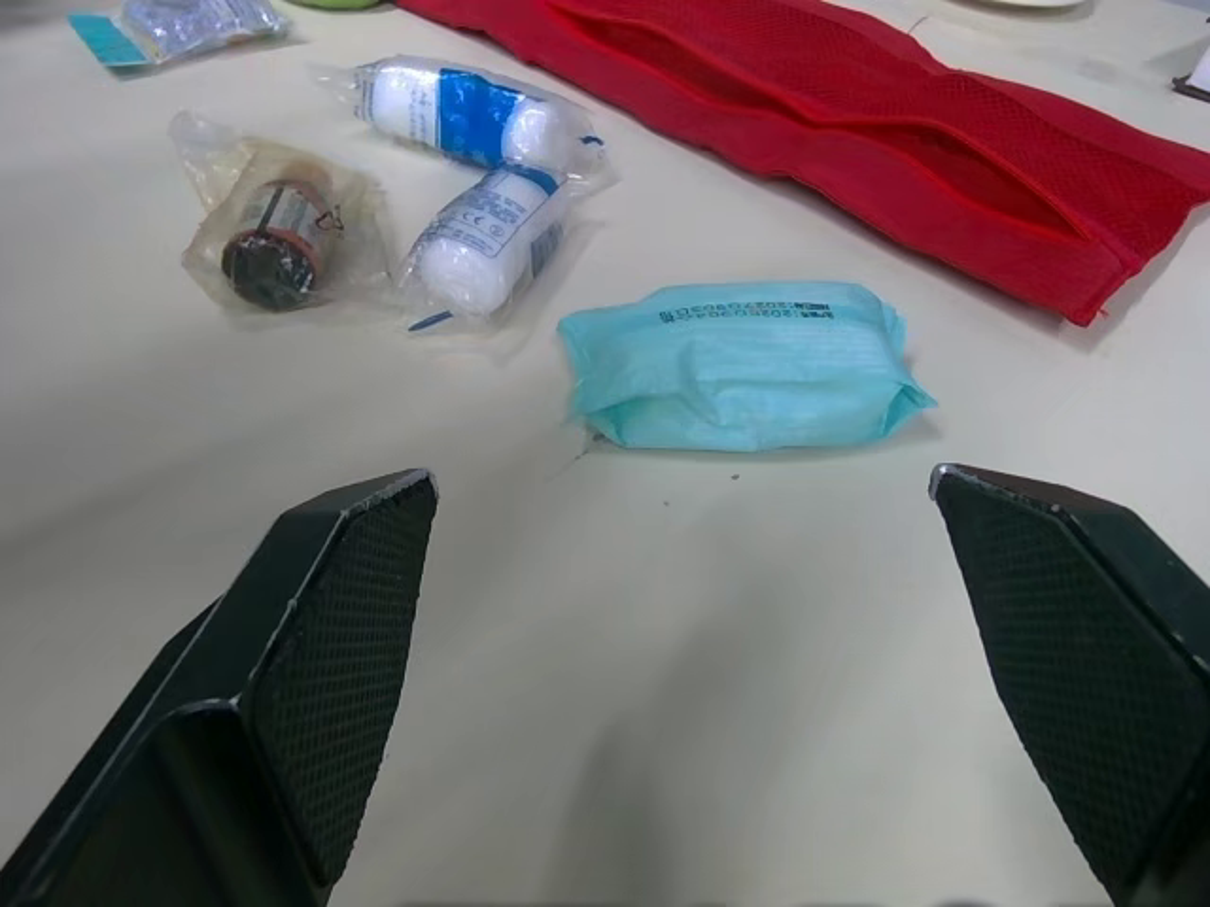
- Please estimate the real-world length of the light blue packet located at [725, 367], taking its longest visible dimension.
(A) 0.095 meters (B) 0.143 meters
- A
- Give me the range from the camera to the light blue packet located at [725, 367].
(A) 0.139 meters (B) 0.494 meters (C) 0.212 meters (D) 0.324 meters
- C
